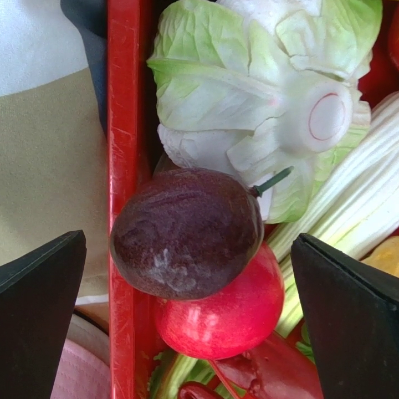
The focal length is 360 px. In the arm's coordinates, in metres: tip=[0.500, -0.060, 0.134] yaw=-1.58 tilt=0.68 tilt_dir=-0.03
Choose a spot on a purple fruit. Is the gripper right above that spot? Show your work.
Purple fruit: at (187, 233)
Going straight down, the gripper lands at: (185, 239)
Offset right in the picture ≈ 0.001 m
Offset up in the picture ≈ 0.007 m
Picture right, in the arm's axes = (cos(yaw), sin(yaw)) = (cos(-1.58), sin(-1.58)) = (-0.009, -1.000)
Picture up, in the arm's axes = (-sin(yaw), cos(yaw)) = (1.000, -0.009)
Move = offset right · picture right + offset up · picture up = 0.001 · (-0.009, -1.000) + 0.007 · (1.000, -0.009) = (0.007, -0.001) m
Goal = tip + move = (0.500, -0.060) + (0.007, -0.001) = (0.507, -0.061) m
Length of the move = √(0.007² + (-0.001)²) = 0.007 m
Lined up (within 0.02 m)? 0.007 < 0.02, so yes
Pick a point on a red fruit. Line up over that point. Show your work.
Red fruit: at (224, 312)
Going straight down, the gripper lands at: (185, 239)
Offset right in the picture ≈ 0.019 m
Offset up in the picture ≈ -0.047 m
Picture right, in the arm's axes = (cos(yaw), sin(yaw)) = (cos(-1.58), sin(-1.58)) = (-0.009, -1.000)
Picture up, in the arm's axes = (-sin(yaw), cos(yaw)) = (1.000, -0.009)
Move = offset right · picture right + offset up · picture up = 0.019 · (-0.009, -1.000) + (-0.047) · (1.000, -0.009) = (-0.047, -0.019) m
Goal = tip + move = (0.500, -0.060) + (-0.047, -0.019) = (0.453, -0.079) m
Length of the move = √((-0.047)² + (-0.019)²) = 0.051 m
Lined up before moving (within 0.02 m)? 0.051 ≥ 0.02, so no
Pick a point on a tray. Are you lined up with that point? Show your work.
Tray: at (120, 100)
Going straight down, the gripper lands at: (185, 239)
Offset right in the picture ≈ -0.029 m
Offset up in the picture ≈ 0.058 m
Picture right, in the arm's axes = (cos(yaw), sin(yaw)) = (cos(-1.58), sin(-1.58)) = (-0.009, -1.000)
Picture up, in the arm's axes = (-sin(yaw), cos(yaw)) = (1.000, -0.009)
Move = offset right · picture right + offset up · picture up = -0.029 · (-0.009, -1.000) + 0.058 · (1.000, -0.009) = (0.058, 0.028) m
Goal = tip + move = (0.500, -0.060) + (0.058, 0.028) = (0.558, -0.032) m
Length of the move = √(0.058² + 0.028²) = 0.064 m
Lined up (within 0.02 m)? 0.064 ≥ 0.02, so no
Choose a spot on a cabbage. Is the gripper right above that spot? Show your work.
Cabbage: at (254, 75)
Going straight down, the gripper lands at: (185, 239)
Offset right in the picture ≈ 0.030 m
Offset up in the picture ≈ 0.066 m
Picture right, in the arm's axes = (cos(yaw), sin(yaw)) = (cos(-1.58), sin(-1.58)) = (-0.009, -1.000)
Picture up, in the arm's axes = (-sin(yaw), cos(yaw)) = (1.000, -0.009)
Move = offset right · picture right + offset up · picture up = 0.030 · (-0.009, -1.000) + 0.066 · (1.000, -0.009) = (0.066, -0.031) m
Goal = tip + move = (0.500, -0.060) + (0.066, -0.031) = (0.566, -0.091) m
Length of the move = √(0.066² + (-0.031)²) = 0.073 m
Lined up (within 0.02 m)? 0.073 ≥ 0.02, so no
